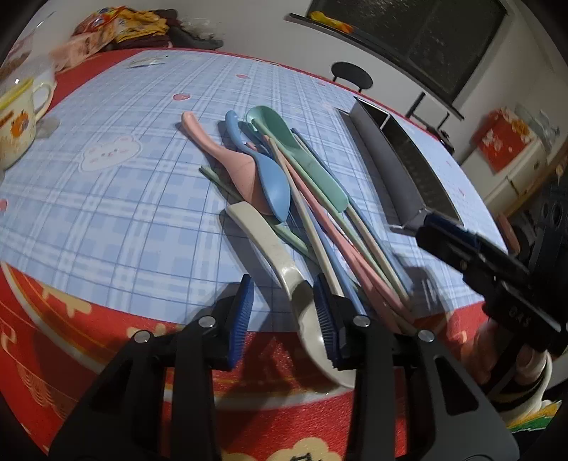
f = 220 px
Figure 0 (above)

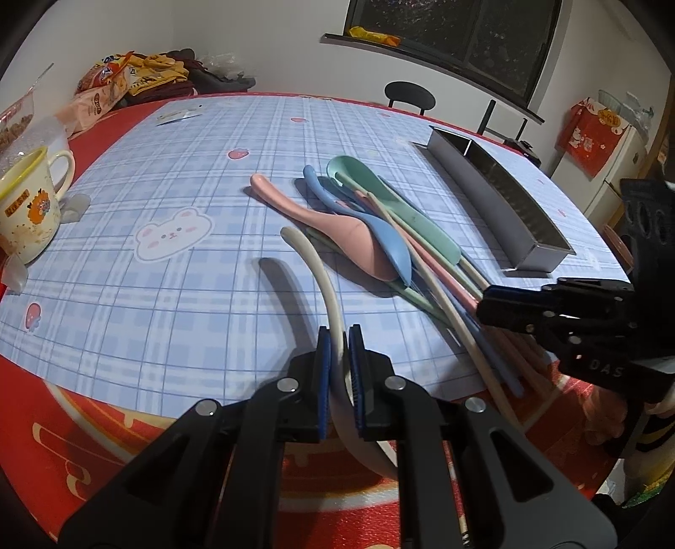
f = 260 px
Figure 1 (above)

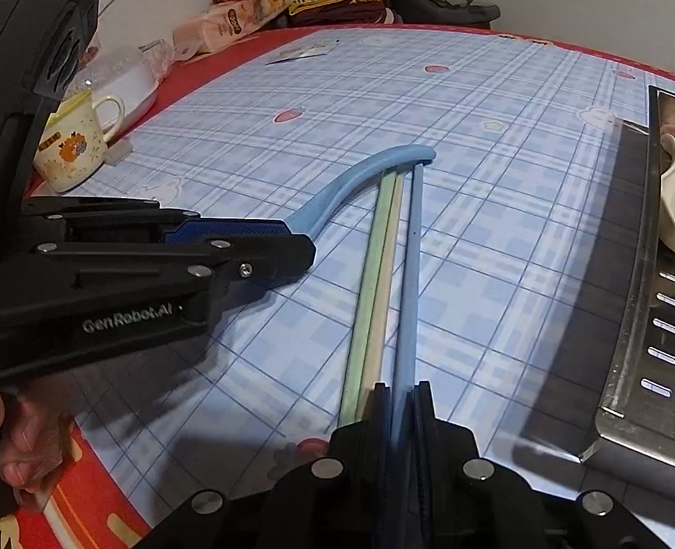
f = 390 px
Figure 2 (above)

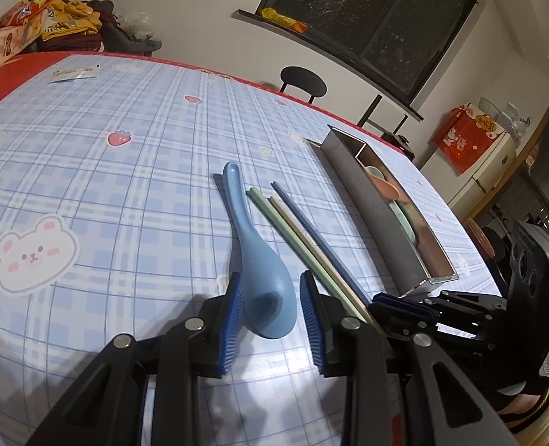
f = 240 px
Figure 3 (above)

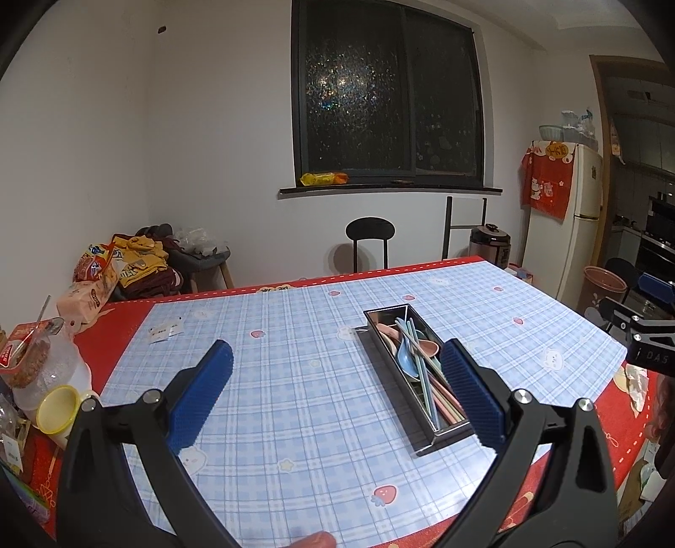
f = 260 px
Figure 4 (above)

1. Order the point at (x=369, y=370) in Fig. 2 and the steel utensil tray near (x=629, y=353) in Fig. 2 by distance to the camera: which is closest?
The steel utensil tray near (x=629, y=353) in Fig. 2.
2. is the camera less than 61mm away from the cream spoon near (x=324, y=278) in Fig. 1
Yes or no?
No.
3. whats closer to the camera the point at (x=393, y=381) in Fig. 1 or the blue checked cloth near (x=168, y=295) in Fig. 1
The point at (x=393, y=381) in Fig. 1.
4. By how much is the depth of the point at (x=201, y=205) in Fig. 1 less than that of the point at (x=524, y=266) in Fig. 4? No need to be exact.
1536mm.
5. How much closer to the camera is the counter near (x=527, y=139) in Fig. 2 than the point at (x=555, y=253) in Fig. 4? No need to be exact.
1163mm.
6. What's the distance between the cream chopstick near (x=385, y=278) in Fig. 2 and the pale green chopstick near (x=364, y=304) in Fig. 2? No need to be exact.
About 16mm.
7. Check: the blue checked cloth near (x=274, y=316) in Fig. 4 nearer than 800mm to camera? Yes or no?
Yes.
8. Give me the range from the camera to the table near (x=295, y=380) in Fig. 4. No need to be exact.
About 375mm.
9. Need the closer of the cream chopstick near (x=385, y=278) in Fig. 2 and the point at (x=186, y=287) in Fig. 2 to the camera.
The point at (x=186, y=287) in Fig. 2.
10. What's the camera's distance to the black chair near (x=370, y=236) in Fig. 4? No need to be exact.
About 1297mm.
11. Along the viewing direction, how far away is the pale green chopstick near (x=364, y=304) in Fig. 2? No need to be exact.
About 160mm.
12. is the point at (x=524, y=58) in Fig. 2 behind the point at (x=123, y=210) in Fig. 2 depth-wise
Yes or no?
Yes.
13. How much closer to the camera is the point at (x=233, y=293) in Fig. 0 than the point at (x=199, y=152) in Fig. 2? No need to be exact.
185mm.
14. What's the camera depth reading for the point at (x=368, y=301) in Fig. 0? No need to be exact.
About 150mm.
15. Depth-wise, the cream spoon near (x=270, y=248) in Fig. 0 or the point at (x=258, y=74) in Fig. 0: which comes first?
The cream spoon near (x=270, y=248) in Fig. 0.
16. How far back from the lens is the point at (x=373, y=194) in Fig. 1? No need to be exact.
About 224mm.
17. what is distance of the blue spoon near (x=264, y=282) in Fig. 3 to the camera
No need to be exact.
About 141mm.
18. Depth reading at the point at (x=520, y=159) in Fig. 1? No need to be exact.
About 590mm.
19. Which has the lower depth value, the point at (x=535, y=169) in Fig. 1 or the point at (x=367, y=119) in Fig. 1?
The point at (x=367, y=119) in Fig. 1.
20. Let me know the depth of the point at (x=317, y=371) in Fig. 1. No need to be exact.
About 88mm.
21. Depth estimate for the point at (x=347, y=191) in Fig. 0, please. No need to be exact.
About 219mm.
